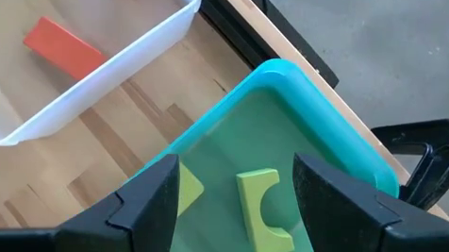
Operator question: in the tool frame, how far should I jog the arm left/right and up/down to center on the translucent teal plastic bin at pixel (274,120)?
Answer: It's 4.6 cm to the right and 4.4 cm down in the gripper's frame.
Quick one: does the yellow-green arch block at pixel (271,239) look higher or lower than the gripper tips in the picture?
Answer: In the picture, the yellow-green arch block at pixel (271,239) appears lower than the gripper tips.
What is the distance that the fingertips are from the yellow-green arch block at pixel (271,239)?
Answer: roughly 14.7 cm
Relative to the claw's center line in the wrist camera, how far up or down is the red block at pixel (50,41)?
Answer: Target offset 2.4 cm up.
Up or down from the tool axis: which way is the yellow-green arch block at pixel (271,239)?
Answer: To aim directly at the yellow-green arch block at pixel (271,239), the end effector must shift, in its own frame, down.
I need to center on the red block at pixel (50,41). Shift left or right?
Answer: I'd say left.
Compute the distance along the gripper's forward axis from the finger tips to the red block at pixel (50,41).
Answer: About 16.0 cm along the axis.
